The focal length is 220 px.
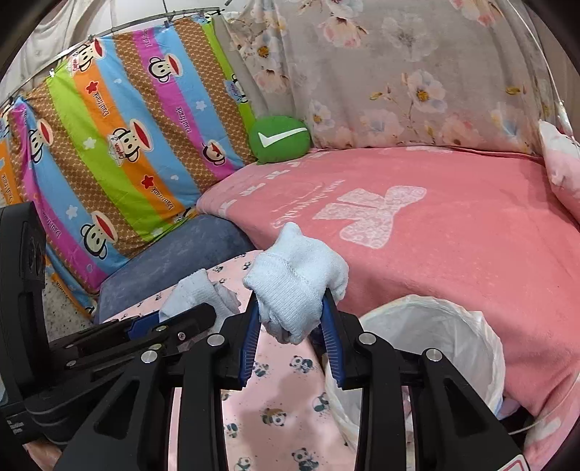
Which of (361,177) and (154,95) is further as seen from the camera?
(154,95)

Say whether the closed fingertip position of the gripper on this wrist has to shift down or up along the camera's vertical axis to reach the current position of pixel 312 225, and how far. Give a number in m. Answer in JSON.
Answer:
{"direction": "up", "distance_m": 0.080}

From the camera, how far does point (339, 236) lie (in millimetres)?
455

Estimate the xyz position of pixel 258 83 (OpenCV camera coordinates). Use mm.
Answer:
(-185, -907, 1027)

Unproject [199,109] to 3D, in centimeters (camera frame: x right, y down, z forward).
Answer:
(-47.5, -69.3, 93.9)

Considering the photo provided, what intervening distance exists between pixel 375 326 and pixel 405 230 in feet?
0.656

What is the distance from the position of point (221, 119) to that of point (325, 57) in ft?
2.076

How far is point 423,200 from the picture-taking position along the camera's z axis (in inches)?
18.18

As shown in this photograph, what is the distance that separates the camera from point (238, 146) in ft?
3.860

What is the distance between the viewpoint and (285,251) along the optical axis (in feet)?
0.368

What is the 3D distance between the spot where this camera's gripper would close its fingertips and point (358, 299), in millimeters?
342

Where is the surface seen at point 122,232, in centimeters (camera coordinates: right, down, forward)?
(-80.3, -5.3, 84.8)

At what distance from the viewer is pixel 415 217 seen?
0.424m

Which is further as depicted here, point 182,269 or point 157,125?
point 157,125

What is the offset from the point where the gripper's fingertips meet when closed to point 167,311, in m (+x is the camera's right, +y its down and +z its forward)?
(-0.093, 0.014, 0.015)

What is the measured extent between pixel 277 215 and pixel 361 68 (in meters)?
0.707

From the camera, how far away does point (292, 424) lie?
0.222 meters

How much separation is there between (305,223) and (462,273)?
36.9 centimetres

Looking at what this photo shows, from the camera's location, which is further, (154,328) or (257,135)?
(257,135)

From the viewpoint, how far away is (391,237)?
40.2cm

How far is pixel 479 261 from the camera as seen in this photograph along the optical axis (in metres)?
0.273

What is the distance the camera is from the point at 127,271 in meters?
0.816

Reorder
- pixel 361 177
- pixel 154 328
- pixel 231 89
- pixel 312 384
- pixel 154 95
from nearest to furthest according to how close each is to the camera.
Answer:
pixel 154 328 < pixel 312 384 < pixel 361 177 < pixel 154 95 < pixel 231 89

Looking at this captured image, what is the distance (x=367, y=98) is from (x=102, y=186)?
121.2cm

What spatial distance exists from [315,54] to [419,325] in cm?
108.7

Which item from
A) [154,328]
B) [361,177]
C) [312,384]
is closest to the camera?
[154,328]

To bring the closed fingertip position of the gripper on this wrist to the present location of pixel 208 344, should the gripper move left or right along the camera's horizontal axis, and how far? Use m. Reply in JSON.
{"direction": "left", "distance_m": 0.031}
